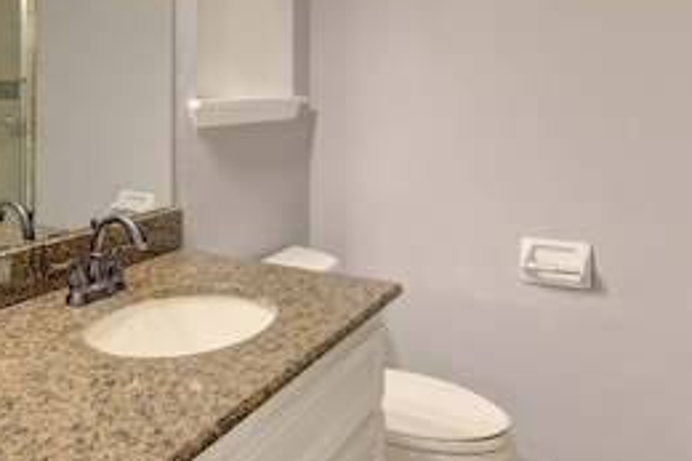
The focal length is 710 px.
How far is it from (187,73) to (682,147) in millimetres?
1328

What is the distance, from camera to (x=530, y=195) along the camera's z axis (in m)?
2.27

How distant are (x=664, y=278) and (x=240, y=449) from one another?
1548 mm

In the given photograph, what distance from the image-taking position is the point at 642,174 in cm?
215

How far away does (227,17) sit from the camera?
207 cm

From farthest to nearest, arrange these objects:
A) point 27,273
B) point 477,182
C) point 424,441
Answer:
point 477,182, point 424,441, point 27,273

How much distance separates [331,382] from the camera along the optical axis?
4.25 feet

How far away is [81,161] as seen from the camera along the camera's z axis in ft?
4.88

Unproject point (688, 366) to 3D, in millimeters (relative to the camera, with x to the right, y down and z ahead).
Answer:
(863, 327, 2213)

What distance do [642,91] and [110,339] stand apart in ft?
5.19

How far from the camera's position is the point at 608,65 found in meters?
2.13

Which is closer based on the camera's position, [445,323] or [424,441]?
[424,441]

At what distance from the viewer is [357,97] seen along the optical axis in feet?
7.88

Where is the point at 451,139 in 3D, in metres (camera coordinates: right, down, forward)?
(0.30, -0.30, 2.32)

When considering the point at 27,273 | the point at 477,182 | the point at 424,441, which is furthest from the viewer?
the point at 477,182

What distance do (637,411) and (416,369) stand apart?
602 millimetres

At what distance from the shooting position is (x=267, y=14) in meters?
2.29

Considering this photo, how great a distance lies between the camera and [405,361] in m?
2.50

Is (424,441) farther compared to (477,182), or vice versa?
(477,182)

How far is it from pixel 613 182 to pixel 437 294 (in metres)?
0.61

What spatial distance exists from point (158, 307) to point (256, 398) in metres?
0.49

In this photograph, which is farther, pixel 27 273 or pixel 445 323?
pixel 445 323

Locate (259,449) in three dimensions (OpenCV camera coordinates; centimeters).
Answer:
(-13, 29, 105)
